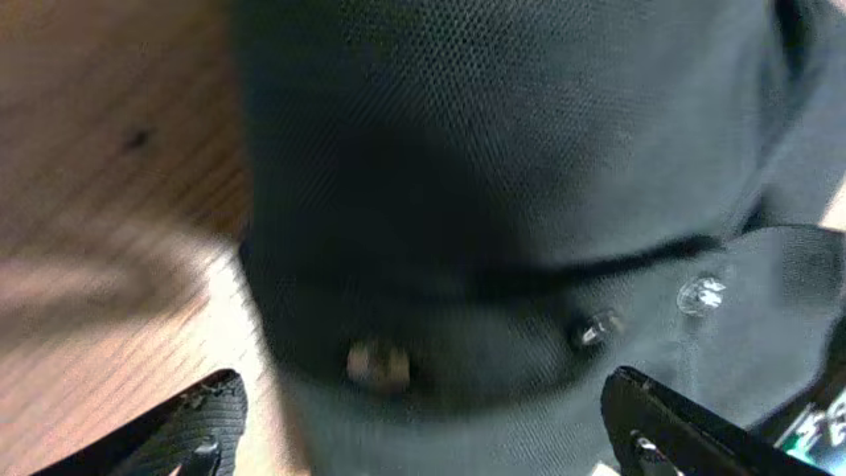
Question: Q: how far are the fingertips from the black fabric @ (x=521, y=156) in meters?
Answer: 0.05 m

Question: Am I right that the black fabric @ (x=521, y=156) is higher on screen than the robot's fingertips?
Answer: yes

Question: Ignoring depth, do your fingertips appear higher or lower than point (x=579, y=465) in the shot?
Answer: higher

